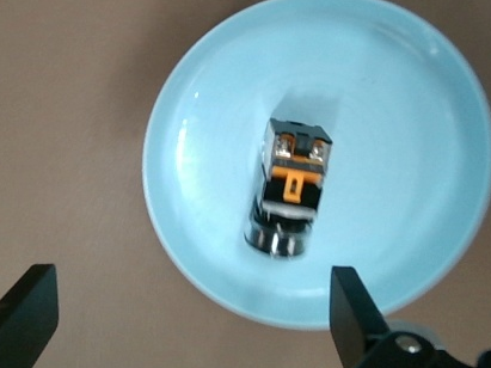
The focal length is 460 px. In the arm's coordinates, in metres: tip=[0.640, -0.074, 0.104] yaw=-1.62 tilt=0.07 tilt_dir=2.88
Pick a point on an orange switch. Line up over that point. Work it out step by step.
Orange switch: at (292, 184)
Going straight down, the gripper lands at: (207, 200)
Offset right in the picture ≈ 0.043 m
Offset up in the picture ≈ 0.018 m
Picture right, in the arm's axes = (cos(yaw), sin(yaw)) = (cos(-1.62), sin(-1.62)) = (-0.049, -0.999)
Picture up, in the arm's axes = (-sin(yaw), cos(yaw)) = (0.999, -0.049)
Move = offset right * picture right + offset up * picture up = 0.043 * (-0.049, -0.999) + 0.018 * (0.999, -0.049) = (0.016, -0.044) m
New position = tip + move = (0.640, -0.074) + (0.016, -0.044) = (0.656, -0.118) m
Length of the move = sqrt(0.016^2 + (-0.044)^2) = 0.047 m
Lined up before moving (within 0.02 m)? 0.047 >= 0.02, so no
